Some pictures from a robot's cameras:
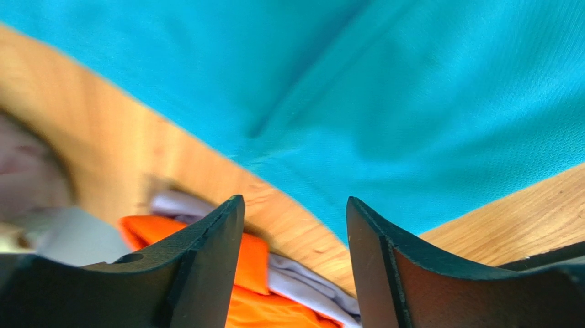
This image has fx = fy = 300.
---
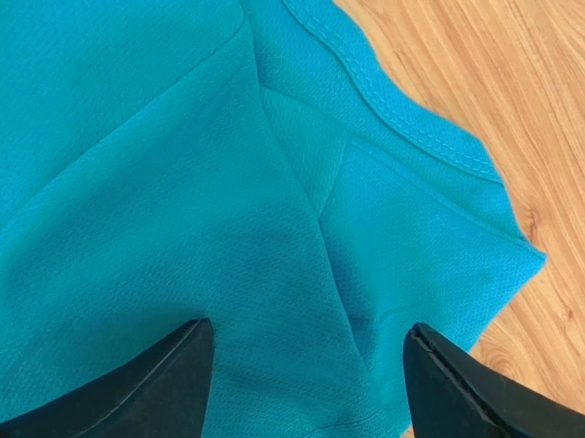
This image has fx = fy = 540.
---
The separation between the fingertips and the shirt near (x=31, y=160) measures 3 in.
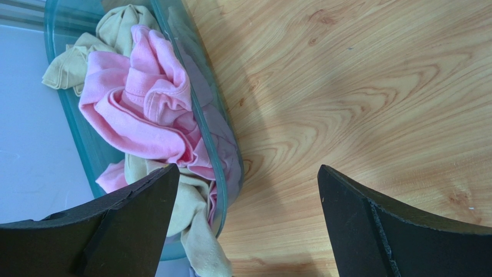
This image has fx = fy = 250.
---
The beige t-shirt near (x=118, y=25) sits 12 in from the gripper's fingertips.
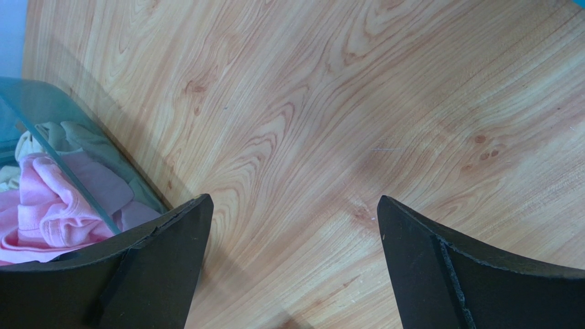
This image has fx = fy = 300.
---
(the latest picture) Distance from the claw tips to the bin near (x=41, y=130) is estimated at 10 in.
